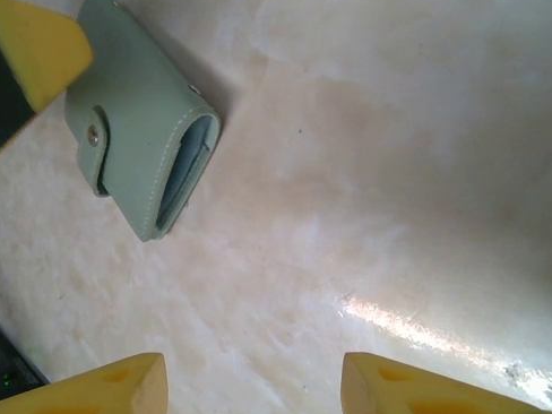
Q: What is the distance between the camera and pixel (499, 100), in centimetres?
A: I'd estimate 12 cm.
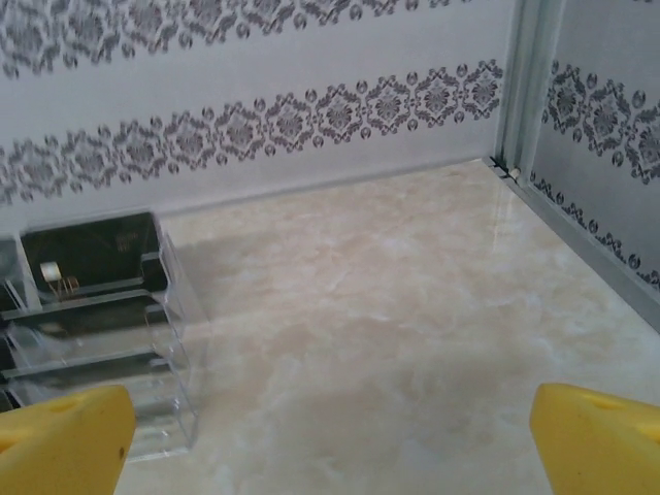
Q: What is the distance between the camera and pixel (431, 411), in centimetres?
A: I'd estimate 26 cm.
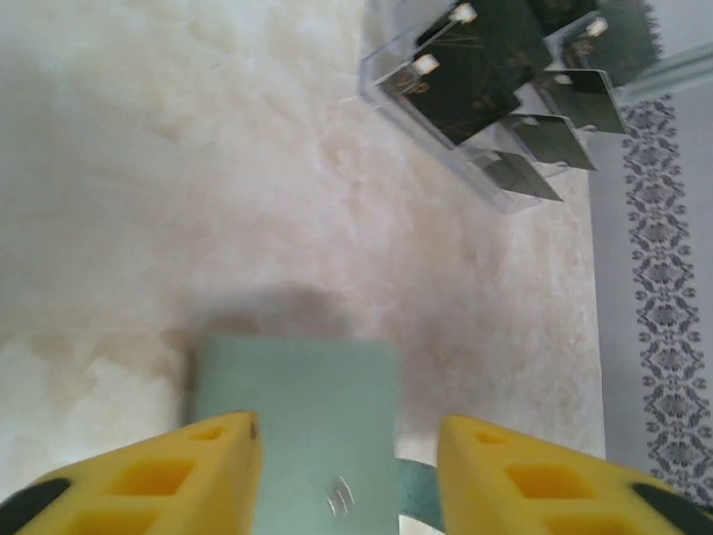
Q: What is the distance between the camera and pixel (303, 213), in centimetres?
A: I'd estimate 20 cm.
